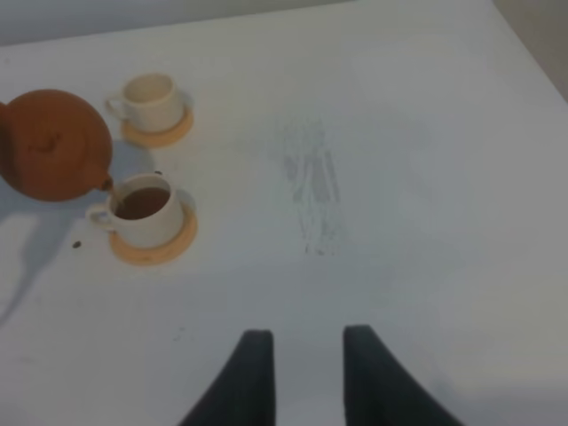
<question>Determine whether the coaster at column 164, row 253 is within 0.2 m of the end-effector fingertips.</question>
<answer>No</answer>
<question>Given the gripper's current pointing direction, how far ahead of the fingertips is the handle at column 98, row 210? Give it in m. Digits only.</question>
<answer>0.297</answer>
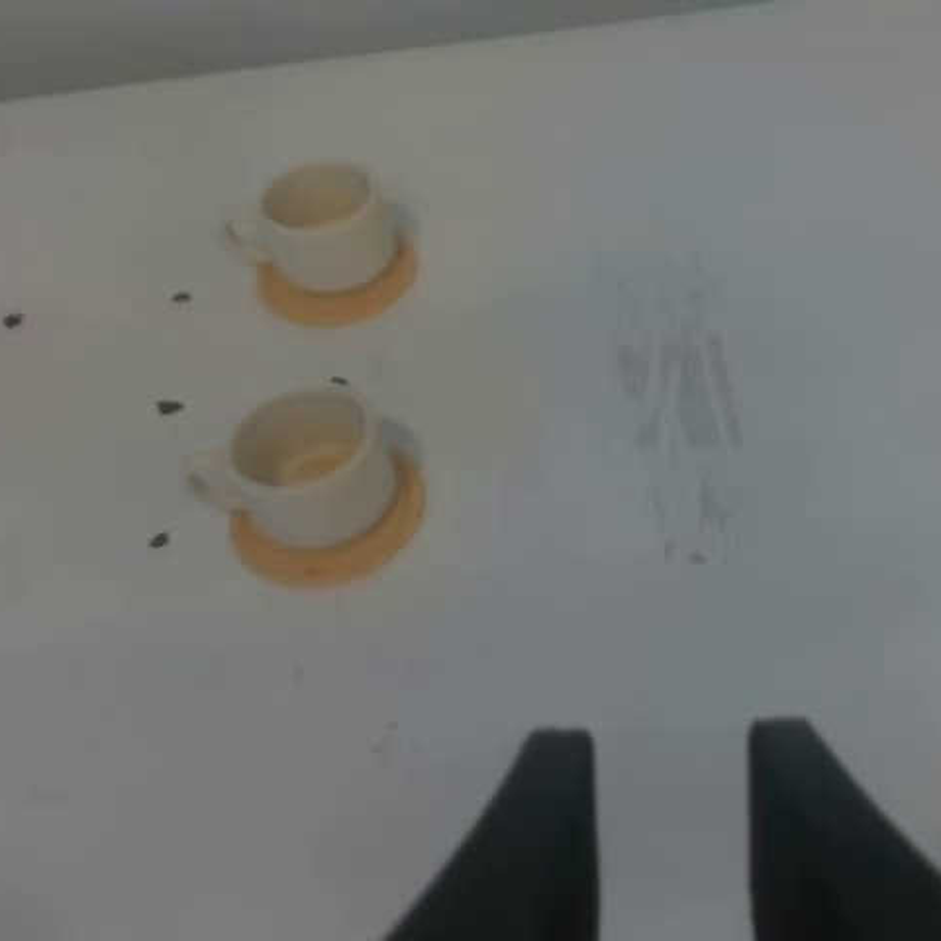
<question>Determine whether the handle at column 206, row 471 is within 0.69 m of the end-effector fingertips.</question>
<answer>Yes</answer>
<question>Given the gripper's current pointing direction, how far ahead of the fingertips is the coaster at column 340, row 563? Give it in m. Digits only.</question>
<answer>0.279</answer>
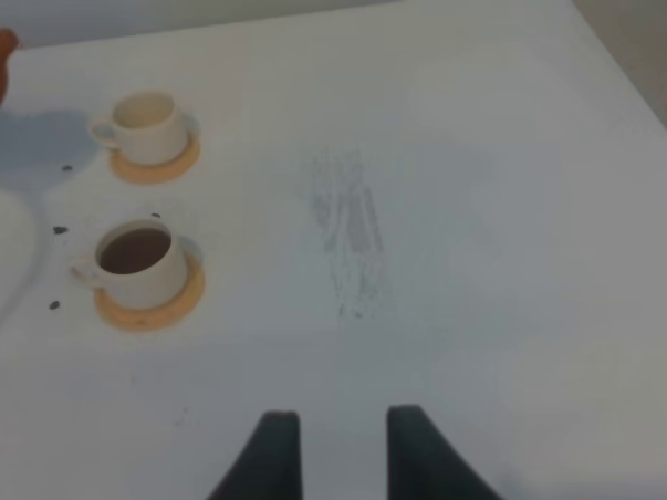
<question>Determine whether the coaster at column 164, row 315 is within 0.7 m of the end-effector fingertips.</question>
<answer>Yes</answer>
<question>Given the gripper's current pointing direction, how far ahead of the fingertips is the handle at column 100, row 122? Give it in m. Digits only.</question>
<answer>0.416</answer>
